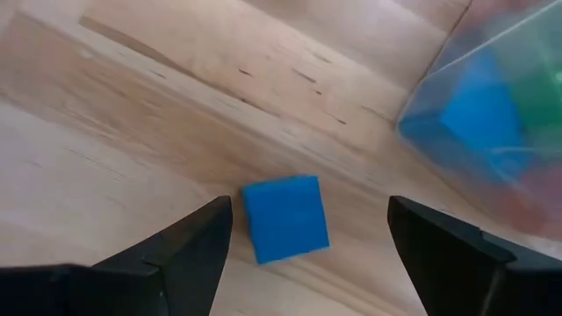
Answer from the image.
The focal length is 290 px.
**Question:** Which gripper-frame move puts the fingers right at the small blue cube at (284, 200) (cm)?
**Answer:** left: 1.1, up: 0.1 and forward: 0.3

